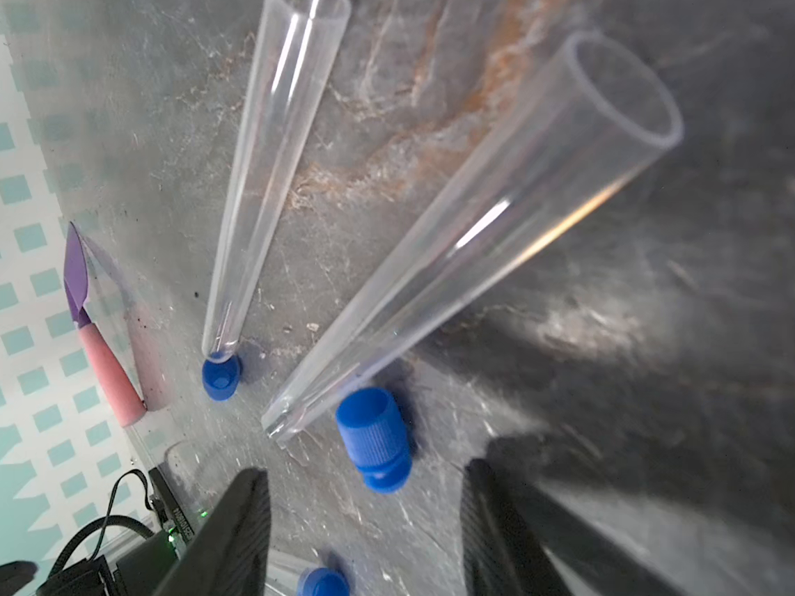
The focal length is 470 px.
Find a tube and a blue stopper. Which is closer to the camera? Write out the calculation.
Tube: pixel (530, 204), depth ~ 7.0 cm
Blue stopper: pixel (372, 427), depth ~ 10.4 cm
Compare the depths: 7.0 < 10.4
Answer: tube
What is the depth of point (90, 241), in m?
0.437
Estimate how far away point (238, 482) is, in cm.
9.0
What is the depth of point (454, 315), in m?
0.090
